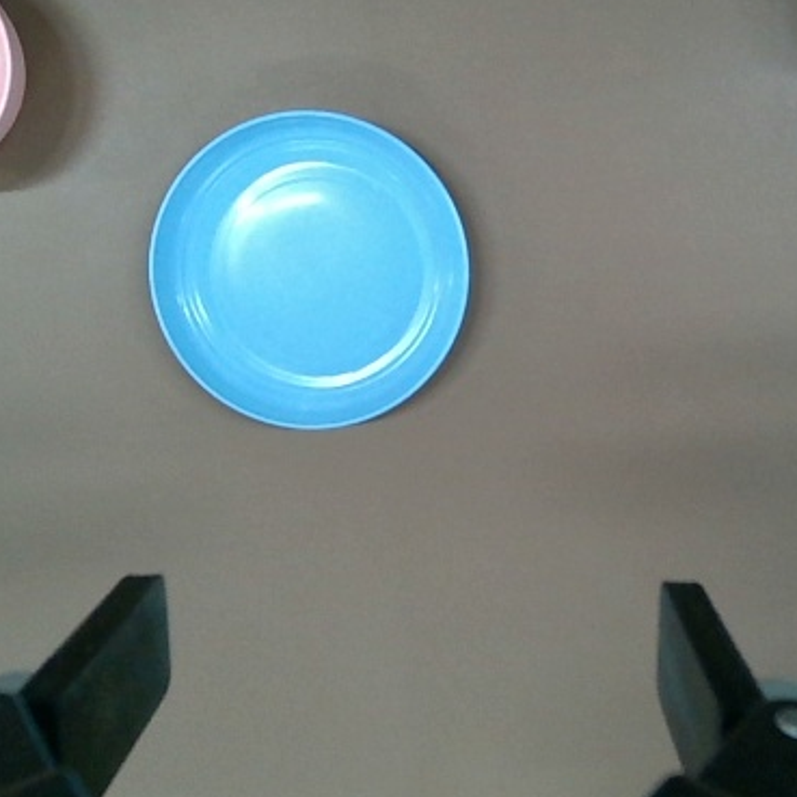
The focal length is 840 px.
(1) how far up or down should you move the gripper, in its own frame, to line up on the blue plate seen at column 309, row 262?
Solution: up by 3.8 centimeters
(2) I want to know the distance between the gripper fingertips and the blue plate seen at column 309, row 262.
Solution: 39.7 centimeters
